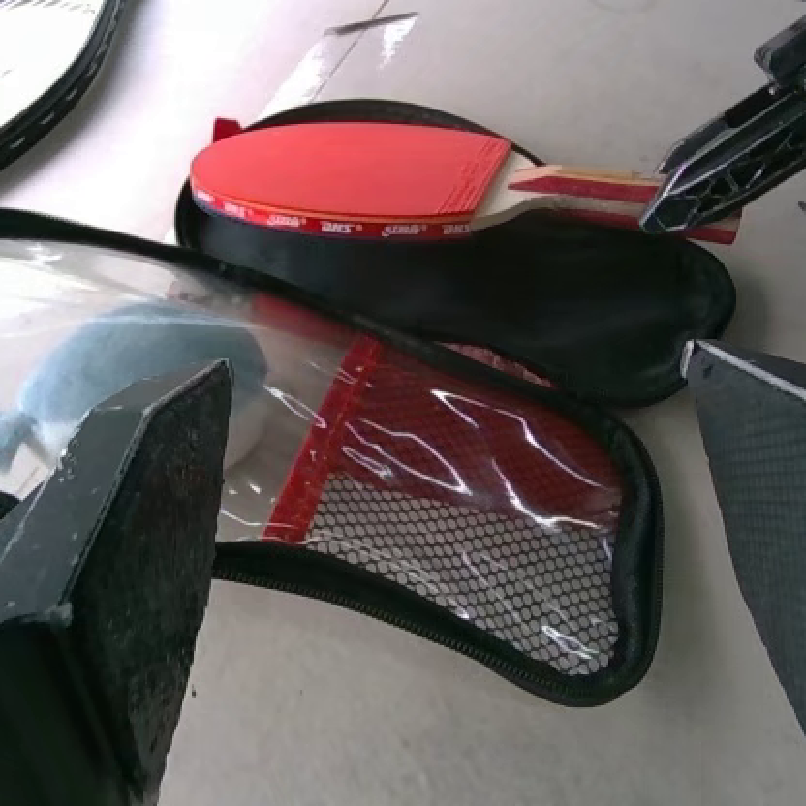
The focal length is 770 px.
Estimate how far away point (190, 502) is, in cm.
8.4
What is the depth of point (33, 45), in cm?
50.2
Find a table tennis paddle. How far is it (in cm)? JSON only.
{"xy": [328, 177], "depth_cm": 32.1}
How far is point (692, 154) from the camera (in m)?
0.291
